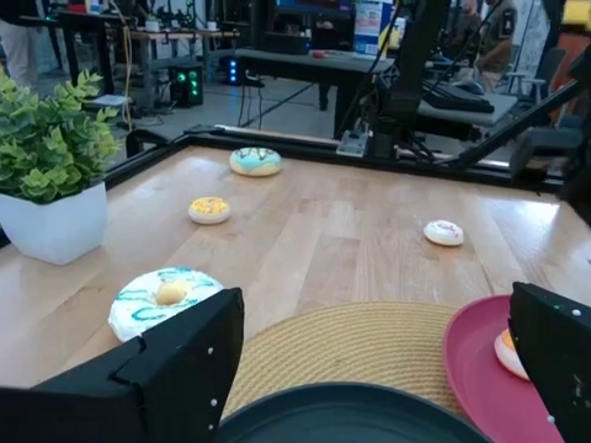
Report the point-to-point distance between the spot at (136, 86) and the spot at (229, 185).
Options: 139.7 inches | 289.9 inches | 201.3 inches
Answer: 139.7 inches
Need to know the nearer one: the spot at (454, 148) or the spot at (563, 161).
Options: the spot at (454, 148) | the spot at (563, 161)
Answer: the spot at (563, 161)
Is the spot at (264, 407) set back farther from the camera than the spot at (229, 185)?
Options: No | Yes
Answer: No
